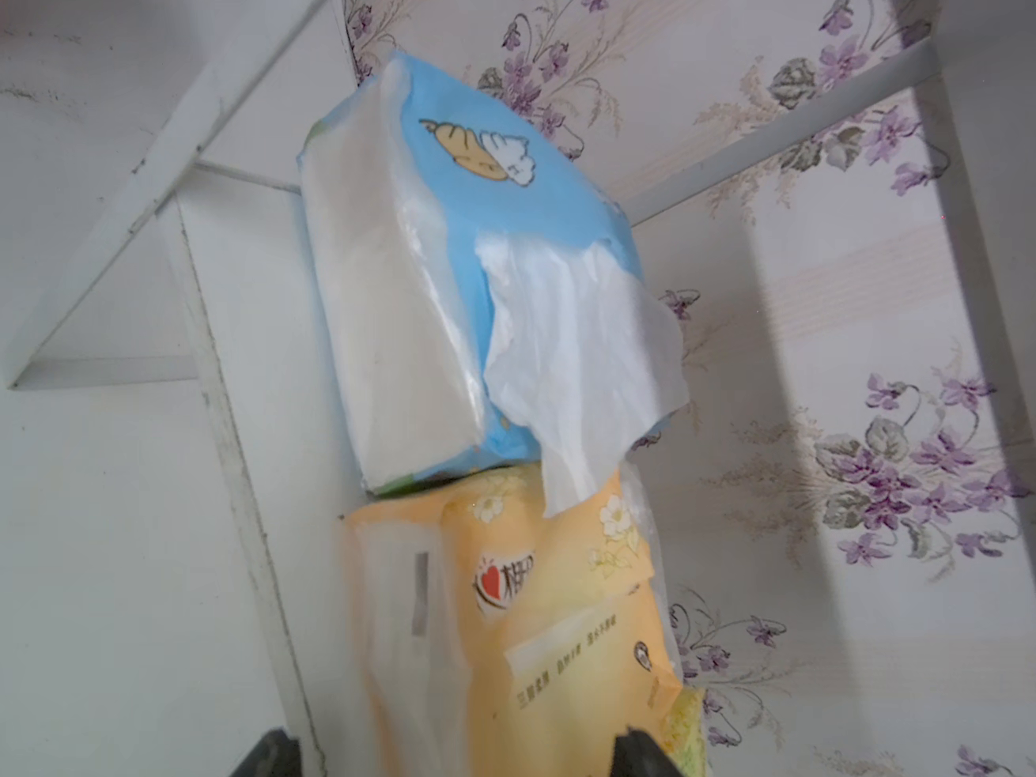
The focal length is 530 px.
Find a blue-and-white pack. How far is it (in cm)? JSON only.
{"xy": [503, 335], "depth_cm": 13.0}
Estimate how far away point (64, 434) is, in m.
0.24
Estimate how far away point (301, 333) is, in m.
0.15
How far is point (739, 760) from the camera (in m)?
0.43
